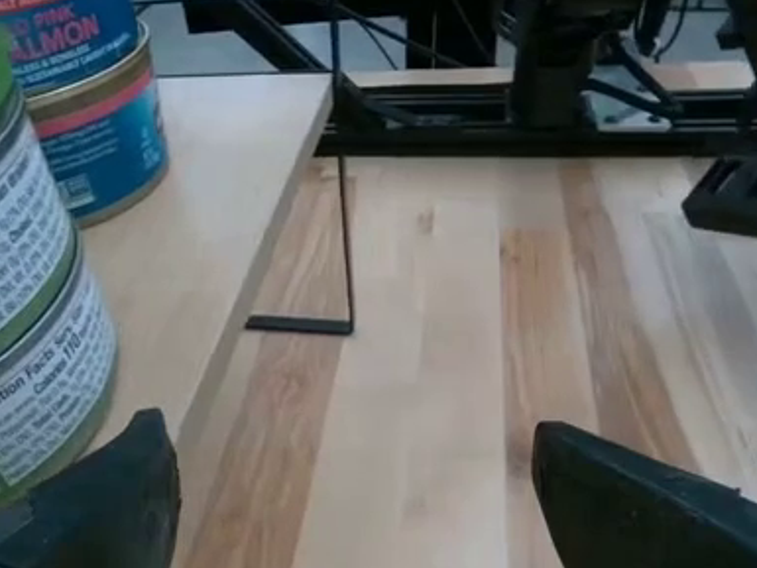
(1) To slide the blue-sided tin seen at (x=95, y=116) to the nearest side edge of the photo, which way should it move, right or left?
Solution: left
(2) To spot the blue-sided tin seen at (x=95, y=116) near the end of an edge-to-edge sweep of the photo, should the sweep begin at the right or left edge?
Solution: right
